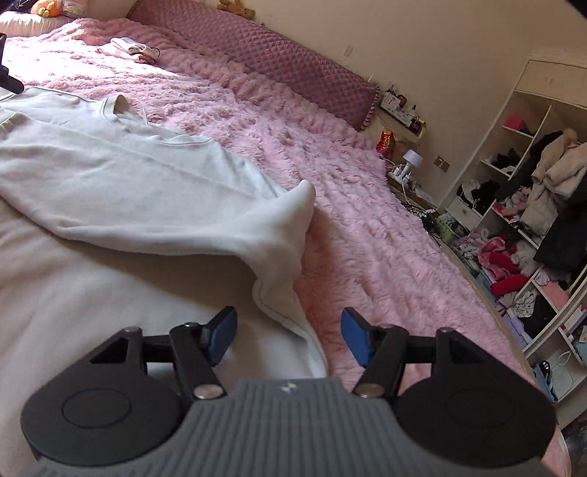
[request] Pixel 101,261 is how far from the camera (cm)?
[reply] Around 13.8 cm.
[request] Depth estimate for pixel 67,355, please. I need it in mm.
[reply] Around 85 mm.
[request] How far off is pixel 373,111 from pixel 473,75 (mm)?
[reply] Around 1206 mm.
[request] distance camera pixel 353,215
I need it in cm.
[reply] Around 43.5 cm.
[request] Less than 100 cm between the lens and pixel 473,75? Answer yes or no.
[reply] No.
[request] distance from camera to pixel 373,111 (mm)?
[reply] Around 1770 mm.
